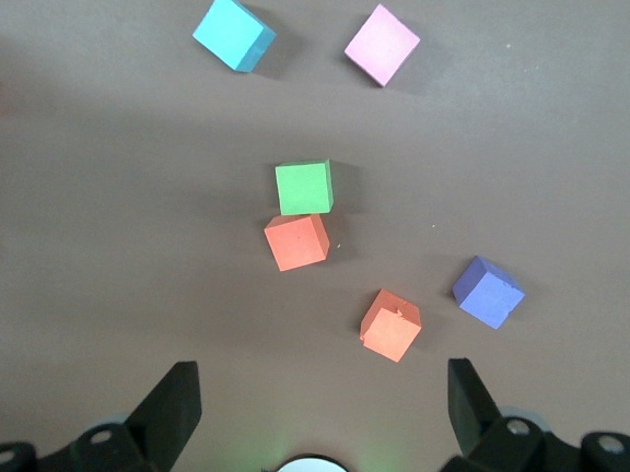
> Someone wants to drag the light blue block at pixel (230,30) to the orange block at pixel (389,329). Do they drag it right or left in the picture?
right
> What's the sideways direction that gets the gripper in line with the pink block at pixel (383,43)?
right
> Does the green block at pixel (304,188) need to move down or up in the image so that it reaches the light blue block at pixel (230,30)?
up
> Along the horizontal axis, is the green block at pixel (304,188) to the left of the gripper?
Yep.
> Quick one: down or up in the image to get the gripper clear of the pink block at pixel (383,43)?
down
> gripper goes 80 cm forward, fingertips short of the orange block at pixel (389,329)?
Nope.
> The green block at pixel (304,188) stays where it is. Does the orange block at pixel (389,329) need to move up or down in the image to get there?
up
